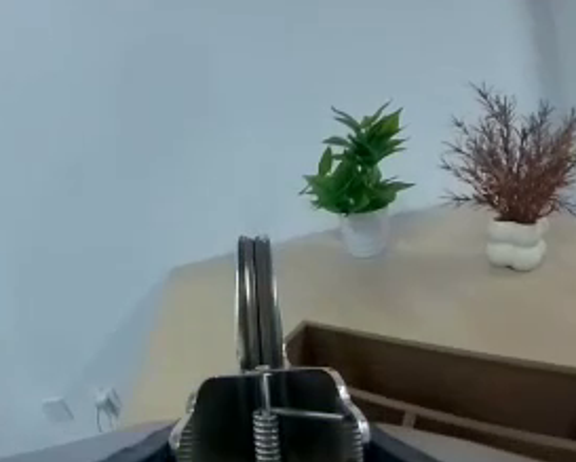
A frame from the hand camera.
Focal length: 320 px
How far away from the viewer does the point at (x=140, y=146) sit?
Looks like 28 in.
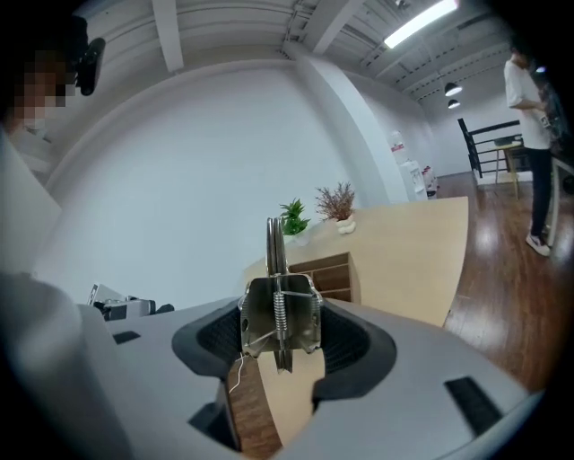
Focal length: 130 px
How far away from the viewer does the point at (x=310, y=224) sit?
Looks like 43 in.
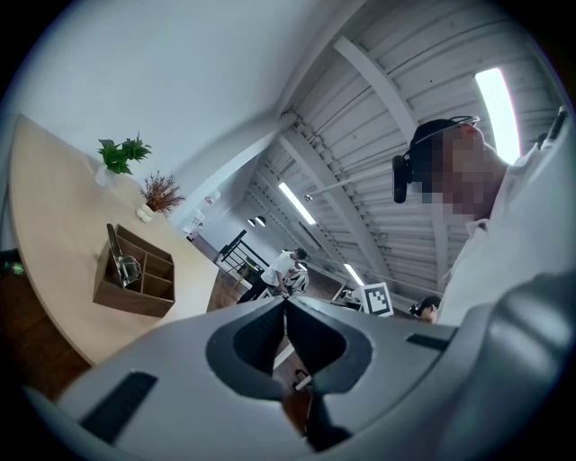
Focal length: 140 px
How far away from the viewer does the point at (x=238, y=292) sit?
Looks like 107 in.
